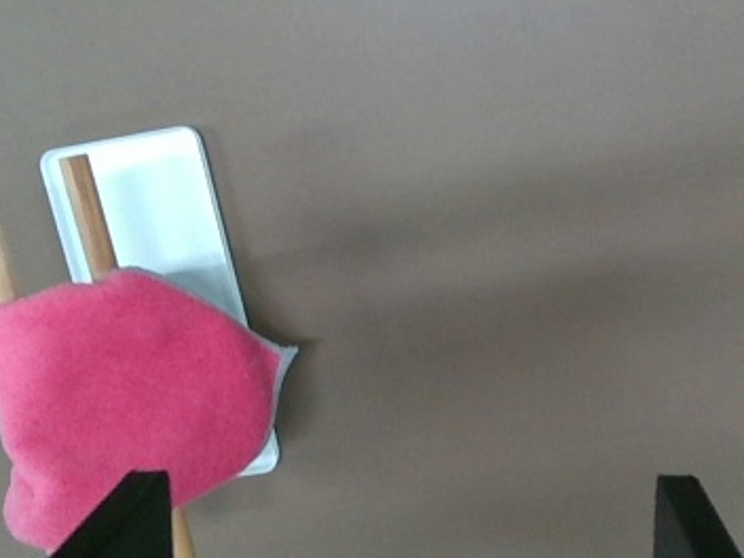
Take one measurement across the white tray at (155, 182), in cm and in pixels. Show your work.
Actual span ≈ 11.1 cm
Edges: (65, 258), (221, 218)
Span in the image = √((221 − 65)² + (258 − 218)²) = 161 px
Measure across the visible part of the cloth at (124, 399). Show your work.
Actual span ≈ 15.7 cm
Edges: (0, 431), (285, 359)
Span in the image = √((285 − 0)² + (431 − 359)²) = 294 px
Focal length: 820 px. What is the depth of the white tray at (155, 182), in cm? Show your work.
Distance = focal length × actual span / span in the image = 820 × 11.1 / 161 = 56.5 cm
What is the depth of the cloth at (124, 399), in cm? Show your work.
Distance = focal length × actual span / span in the image = 820 × 15.7 / 294 = 43.8 cm
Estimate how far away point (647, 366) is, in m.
0.537
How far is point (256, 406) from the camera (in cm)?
48.2
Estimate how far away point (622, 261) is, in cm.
52.4
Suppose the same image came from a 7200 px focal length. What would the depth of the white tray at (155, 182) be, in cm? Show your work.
Distance = focal length × actual span / span in the image = 7200 × 11.1 / 161 = 496.4 cm
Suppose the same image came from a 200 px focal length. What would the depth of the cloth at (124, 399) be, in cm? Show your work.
Distance = focal length × actual span / span in the image = 200 × 15.7 / 294 = 10.7 cm
